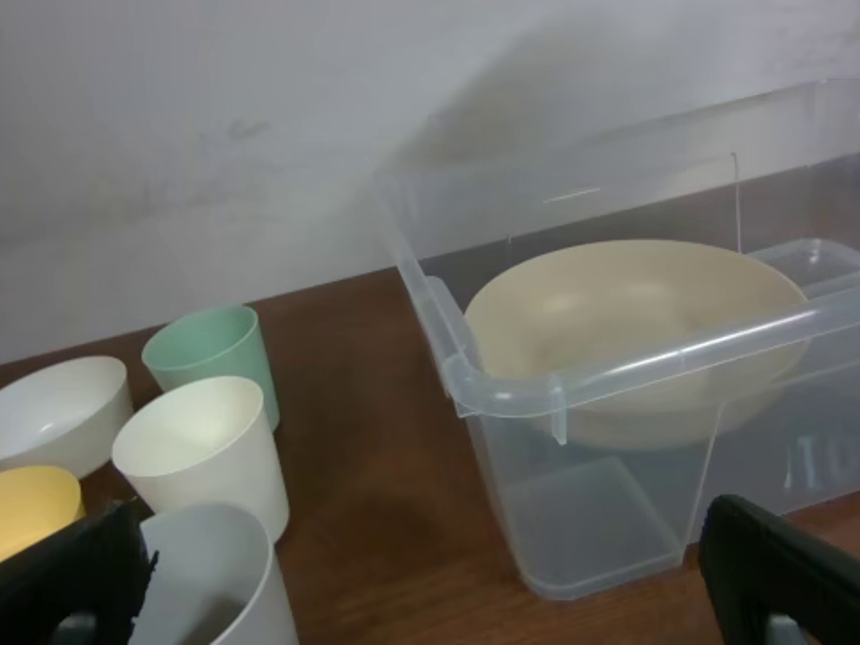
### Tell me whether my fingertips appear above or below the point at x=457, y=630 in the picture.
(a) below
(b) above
b

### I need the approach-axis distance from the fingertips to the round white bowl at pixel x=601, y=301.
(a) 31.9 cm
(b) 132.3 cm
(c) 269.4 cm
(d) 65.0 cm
a

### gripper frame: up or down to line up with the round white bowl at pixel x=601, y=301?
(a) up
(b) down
b

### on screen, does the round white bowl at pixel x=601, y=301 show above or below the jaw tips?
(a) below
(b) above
b

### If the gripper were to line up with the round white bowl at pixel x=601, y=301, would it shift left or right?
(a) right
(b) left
a

